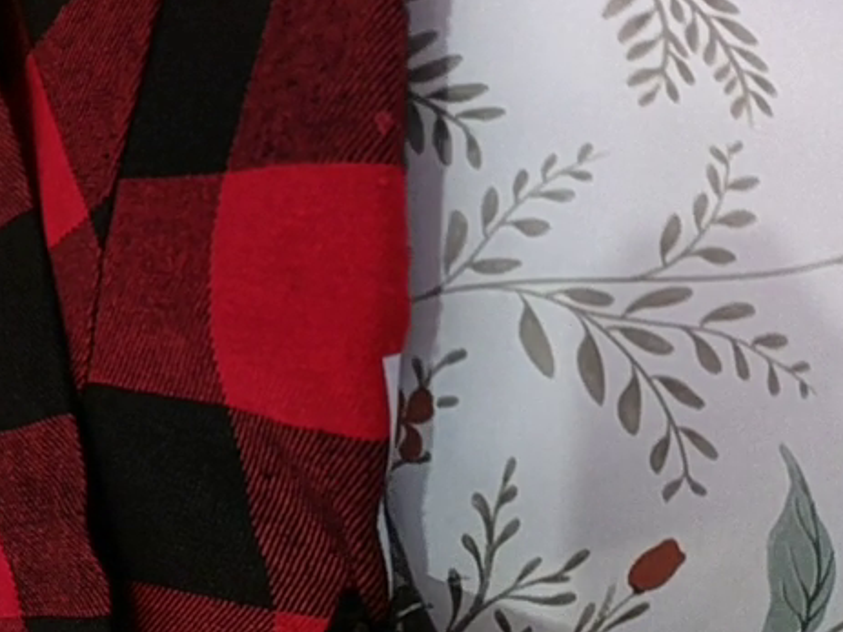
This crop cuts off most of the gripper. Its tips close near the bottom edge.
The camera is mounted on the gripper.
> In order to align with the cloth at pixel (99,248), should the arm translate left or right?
It's left for the cloth at pixel (99,248).
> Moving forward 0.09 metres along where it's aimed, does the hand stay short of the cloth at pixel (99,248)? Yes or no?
No.
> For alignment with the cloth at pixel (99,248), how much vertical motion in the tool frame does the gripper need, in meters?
That's 0.050 metres up, gripper frame.
